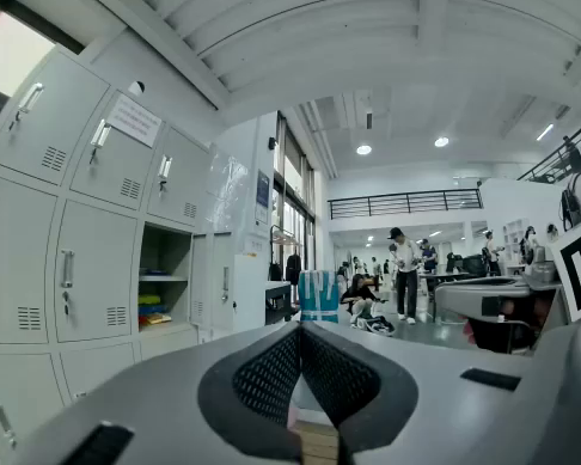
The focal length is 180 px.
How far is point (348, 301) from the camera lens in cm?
266.3

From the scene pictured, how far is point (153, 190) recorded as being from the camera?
61.1 cm

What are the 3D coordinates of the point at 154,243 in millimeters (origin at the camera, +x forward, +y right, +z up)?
(937, -810, -62)

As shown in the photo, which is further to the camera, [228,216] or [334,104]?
[334,104]

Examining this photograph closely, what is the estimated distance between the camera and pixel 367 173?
245.29 inches

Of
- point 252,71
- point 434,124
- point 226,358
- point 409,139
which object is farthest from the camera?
point 409,139

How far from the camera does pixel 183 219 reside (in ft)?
2.45

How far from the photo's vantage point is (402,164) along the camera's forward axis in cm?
585.0

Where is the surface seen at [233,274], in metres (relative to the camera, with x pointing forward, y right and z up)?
(0.683, -0.224, -0.164)

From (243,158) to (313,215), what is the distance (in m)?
4.10

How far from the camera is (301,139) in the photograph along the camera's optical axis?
16.016 feet

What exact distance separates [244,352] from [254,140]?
8.167ft

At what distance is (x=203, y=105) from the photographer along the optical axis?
134.8cm

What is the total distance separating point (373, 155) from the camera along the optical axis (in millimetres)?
5884

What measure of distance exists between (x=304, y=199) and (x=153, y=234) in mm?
4609

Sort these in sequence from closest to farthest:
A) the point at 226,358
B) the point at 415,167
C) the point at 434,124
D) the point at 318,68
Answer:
the point at 226,358
the point at 318,68
the point at 434,124
the point at 415,167

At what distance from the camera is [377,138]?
5082 mm

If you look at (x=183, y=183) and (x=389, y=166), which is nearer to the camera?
(x=183, y=183)

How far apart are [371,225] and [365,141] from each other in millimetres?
2832

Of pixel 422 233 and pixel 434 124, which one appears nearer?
pixel 434 124

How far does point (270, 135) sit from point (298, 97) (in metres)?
1.39

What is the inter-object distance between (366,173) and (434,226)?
3.06 meters

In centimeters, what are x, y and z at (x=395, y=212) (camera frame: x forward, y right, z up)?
(562.1, 357.8, 70.9)
